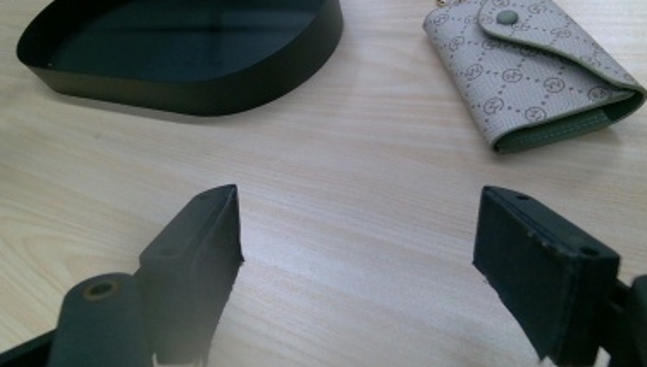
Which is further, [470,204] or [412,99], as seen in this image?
[412,99]

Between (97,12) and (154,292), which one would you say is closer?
(154,292)

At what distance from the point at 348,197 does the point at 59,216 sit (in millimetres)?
180

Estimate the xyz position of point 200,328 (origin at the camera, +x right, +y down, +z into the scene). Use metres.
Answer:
(-0.024, 0.029, 0.073)

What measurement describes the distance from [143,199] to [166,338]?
0.167 metres

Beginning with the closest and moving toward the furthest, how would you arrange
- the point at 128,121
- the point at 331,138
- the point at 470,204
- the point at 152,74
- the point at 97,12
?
1. the point at 470,204
2. the point at 331,138
3. the point at 128,121
4. the point at 152,74
5. the point at 97,12

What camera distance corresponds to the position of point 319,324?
0.153m

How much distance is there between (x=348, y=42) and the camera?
0.255 meters

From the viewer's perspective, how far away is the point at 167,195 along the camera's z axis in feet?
0.705

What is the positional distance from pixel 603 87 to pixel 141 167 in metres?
0.247

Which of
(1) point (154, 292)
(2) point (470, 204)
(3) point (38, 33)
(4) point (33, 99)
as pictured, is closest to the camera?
(1) point (154, 292)

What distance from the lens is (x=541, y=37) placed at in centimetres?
17.5

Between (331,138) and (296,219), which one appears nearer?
(296,219)

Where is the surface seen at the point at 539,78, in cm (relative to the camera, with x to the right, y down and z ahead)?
(9.8, -4.8, 16.9)

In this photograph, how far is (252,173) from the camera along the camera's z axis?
20.9 centimetres

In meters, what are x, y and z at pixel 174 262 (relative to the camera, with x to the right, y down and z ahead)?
(-0.027, 0.014, 0.067)

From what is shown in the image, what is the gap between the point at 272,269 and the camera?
0.564 ft

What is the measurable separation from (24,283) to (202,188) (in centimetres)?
10.9

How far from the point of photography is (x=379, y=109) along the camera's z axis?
0.213 meters

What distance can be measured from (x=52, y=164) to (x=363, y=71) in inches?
8.79

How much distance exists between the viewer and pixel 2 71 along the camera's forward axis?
36.6 cm

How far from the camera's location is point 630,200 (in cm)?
15.0

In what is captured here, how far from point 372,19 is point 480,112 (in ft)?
0.412
